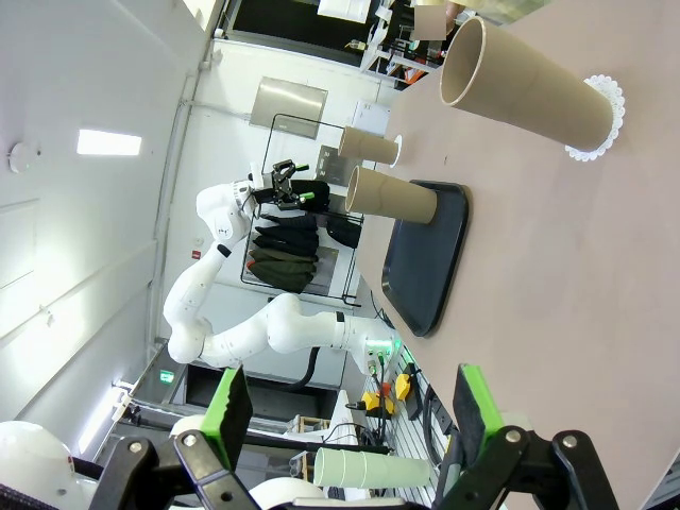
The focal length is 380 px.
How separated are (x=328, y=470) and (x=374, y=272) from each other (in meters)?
0.527

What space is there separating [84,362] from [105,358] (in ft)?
1.385

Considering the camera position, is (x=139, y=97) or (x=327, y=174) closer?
(x=139, y=97)

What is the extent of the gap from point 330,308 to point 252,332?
3.636 metres

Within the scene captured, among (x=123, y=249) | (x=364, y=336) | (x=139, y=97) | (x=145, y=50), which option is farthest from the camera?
(x=123, y=249)

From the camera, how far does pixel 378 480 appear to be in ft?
2.433

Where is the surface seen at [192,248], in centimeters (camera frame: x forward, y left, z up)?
(431.6, 177.3, 23.3)

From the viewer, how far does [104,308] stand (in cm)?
300.9

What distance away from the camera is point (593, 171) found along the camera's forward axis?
31.2 centimetres

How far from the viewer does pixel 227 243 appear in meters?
1.085

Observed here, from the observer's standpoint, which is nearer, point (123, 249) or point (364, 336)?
point (364, 336)

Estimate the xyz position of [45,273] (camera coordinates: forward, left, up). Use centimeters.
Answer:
(203.1, 199.1, -3.8)

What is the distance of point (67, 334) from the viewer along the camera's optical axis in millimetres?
2407

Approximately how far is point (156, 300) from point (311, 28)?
12.377 ft

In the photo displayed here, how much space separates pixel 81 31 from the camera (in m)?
1.657

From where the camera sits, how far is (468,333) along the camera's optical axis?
50.6 centimetres

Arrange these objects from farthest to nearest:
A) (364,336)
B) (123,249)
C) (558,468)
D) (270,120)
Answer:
(270,120), (123,249), (364,336), (558,468)

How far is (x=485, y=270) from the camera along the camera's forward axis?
495mm

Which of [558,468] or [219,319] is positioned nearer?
[558,468]

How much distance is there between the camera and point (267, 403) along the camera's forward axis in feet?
16.941

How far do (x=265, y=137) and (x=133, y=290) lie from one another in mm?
2213

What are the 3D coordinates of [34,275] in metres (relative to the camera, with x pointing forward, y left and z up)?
(1.913, 1.985, -0.050)

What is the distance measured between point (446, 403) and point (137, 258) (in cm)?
383.2
